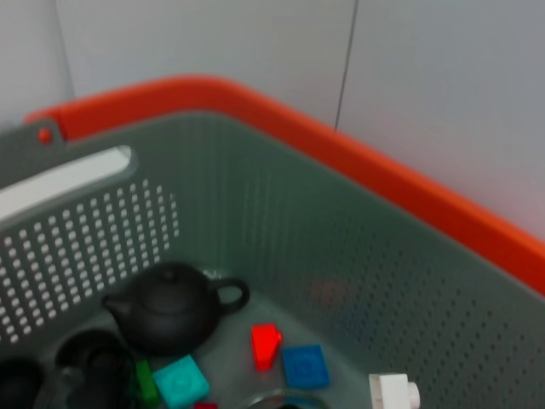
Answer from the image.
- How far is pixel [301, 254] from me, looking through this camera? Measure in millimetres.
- ~394 mm
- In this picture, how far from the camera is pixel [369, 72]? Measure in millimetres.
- ~332 mm
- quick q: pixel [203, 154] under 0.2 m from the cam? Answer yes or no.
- No
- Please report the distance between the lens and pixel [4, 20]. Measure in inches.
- ~22.3 in
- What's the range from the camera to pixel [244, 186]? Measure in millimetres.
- ~400 mm
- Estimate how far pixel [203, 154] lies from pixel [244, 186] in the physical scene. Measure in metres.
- ~0.040 m
